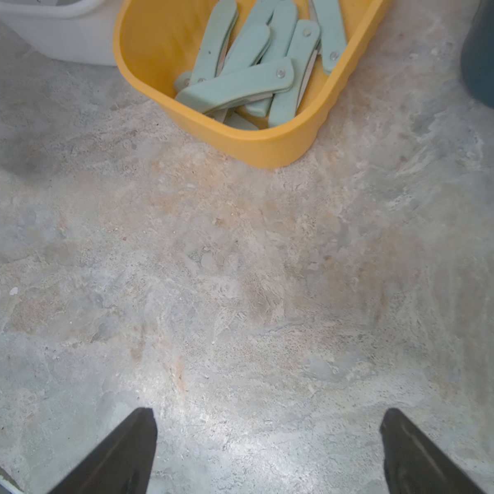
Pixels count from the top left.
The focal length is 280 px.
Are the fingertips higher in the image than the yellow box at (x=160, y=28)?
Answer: No.
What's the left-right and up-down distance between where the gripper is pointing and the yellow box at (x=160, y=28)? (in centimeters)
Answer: You'd go 8.9 centimeters to the left and 14.5 centimeters up.
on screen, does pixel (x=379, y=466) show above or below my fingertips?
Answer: Pixel (x=379, y=466) appears below the fingertips in the image.
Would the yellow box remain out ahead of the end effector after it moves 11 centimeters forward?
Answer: Yes.
